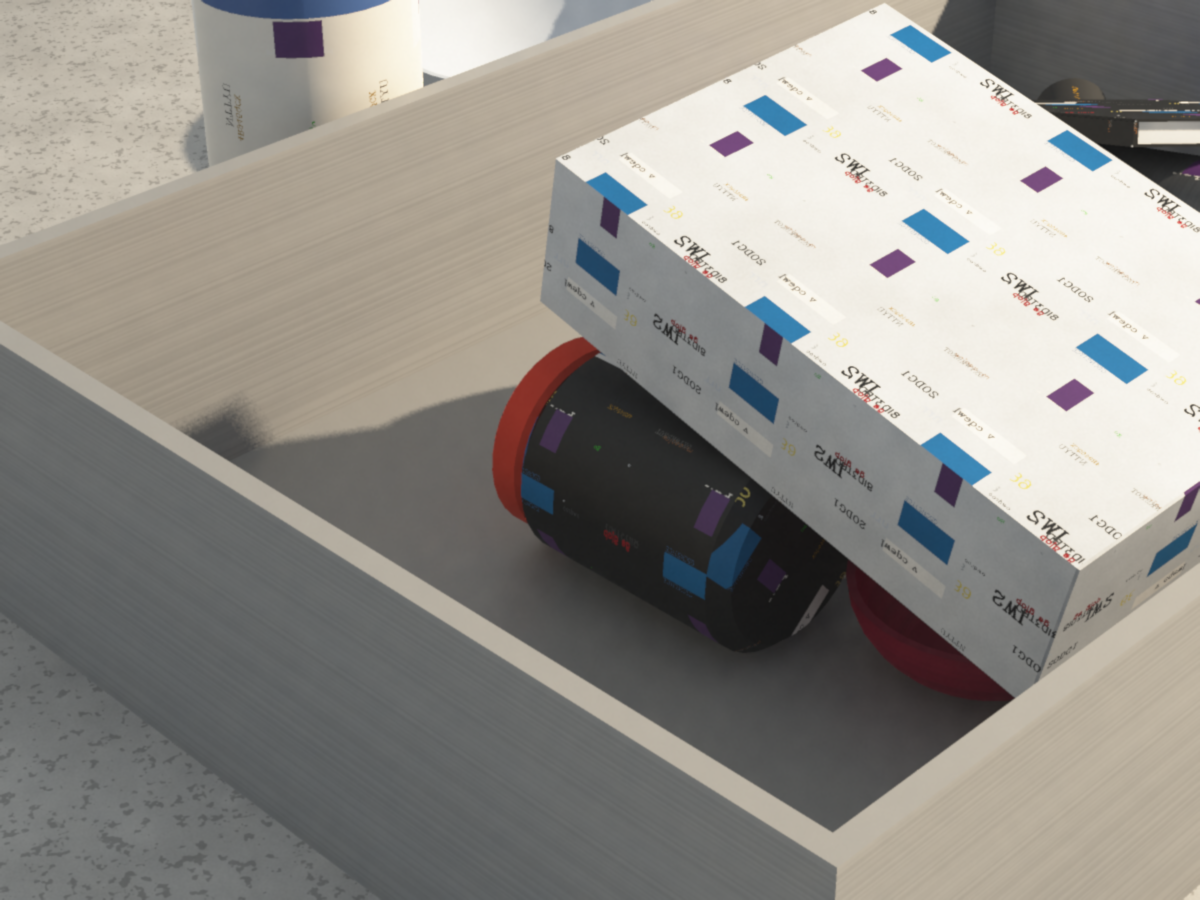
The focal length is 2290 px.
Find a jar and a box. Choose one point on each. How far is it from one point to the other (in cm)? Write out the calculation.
Jar: pixel (655, 504), depth ≈ 74.4 cm
Box: pixel (910, 328), depth ≈ 69.1 cm
Difference in the image plane ≈ 9.3 cm
Depth difference = 74.4 − 69.1 = 5.3 cm
Total distance = √(difference in the image plane² + depth difference²) = √(9.3² + 5.3²) = 10.7 cm
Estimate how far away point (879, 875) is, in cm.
52.9
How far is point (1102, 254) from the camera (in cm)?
72.5
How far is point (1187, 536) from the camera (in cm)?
67.8
